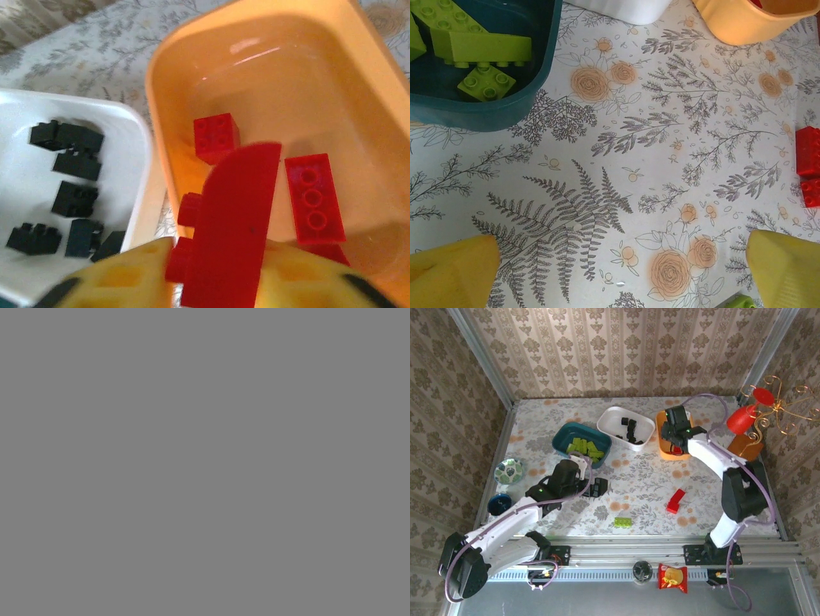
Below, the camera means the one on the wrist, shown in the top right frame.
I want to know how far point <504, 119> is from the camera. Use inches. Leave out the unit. 7
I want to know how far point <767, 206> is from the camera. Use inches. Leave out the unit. 11
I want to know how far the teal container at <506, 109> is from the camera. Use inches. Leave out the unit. 6
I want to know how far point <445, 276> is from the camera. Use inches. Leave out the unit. 3
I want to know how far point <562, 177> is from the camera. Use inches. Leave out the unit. 8
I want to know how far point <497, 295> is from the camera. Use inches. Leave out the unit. 7
